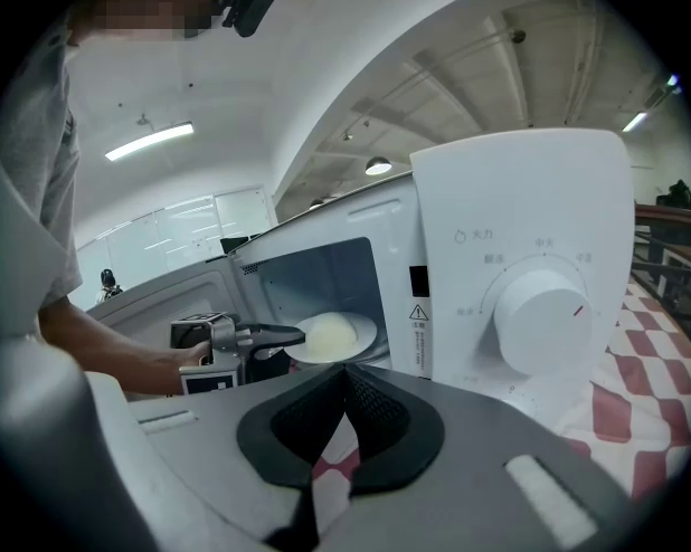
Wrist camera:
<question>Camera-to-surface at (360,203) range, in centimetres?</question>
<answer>11.3</answer>
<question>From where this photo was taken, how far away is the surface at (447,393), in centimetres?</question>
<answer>6.1</answer>
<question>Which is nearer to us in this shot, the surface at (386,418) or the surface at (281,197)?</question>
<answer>surface at (386,418)</answer>
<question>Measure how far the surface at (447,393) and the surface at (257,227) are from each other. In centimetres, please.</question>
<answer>352.3</answer>
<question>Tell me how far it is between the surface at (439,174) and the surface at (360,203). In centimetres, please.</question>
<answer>6.3</answer>
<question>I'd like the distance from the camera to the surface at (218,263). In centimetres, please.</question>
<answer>27.2</answer>
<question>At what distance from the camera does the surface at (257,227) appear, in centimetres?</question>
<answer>297.0</answer>
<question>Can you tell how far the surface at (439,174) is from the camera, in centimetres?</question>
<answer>5.7</answer>
